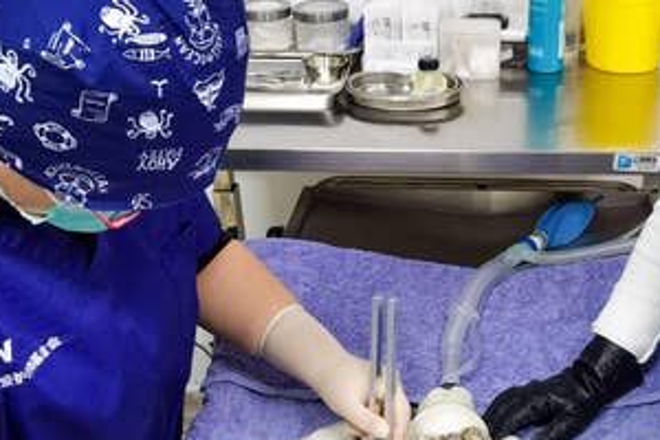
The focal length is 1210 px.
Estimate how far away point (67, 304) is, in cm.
102.3
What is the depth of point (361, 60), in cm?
189.8
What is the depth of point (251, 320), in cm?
131.8
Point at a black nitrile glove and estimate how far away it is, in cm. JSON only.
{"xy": [566, 397], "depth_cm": 126.8}
